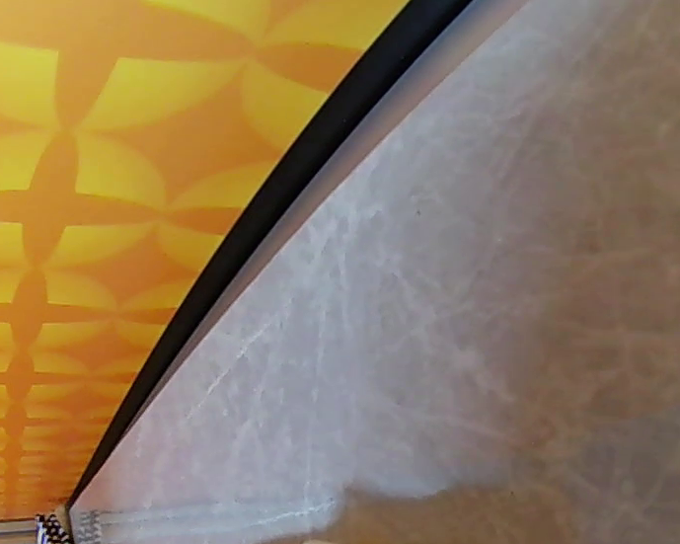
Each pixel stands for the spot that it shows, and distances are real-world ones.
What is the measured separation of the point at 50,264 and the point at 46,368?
0.330 feet

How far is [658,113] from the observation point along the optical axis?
0.251 ft

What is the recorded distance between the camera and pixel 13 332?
249 mm

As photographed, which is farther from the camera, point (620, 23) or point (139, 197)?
point (139, 197)

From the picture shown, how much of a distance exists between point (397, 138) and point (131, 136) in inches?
3.00

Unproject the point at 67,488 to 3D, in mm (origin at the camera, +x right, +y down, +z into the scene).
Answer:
(-244, 183, 529)

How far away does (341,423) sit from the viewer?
0.14 metres

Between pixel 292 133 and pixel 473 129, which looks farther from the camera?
pixel 292 133

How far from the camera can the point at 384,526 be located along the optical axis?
12.0 cm

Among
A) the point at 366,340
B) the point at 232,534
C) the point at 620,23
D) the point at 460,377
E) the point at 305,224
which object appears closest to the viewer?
the point at 620,23

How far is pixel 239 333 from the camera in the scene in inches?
7.33

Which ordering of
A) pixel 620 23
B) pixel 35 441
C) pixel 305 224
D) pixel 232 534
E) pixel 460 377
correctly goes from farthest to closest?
pixel 35 441
pixel 232 534
pixel 305 224
pixel 460 377
pixel 620 23

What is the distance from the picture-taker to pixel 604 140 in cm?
8.4

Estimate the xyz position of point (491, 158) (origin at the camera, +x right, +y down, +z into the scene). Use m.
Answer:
(0.024, -0.019, 0.103)

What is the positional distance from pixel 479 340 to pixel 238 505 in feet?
0.36

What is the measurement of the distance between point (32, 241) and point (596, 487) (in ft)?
0.60

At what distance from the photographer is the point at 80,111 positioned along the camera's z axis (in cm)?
15.1

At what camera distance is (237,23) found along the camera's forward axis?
13.7 cm

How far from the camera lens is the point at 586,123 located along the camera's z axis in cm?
8.7

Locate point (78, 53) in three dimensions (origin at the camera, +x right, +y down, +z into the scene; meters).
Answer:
(-0.058, -0.051, 0.134)

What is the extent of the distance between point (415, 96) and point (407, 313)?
4.2 cm

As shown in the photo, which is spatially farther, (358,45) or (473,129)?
(358,45)

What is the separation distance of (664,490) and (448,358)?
0.04 meters
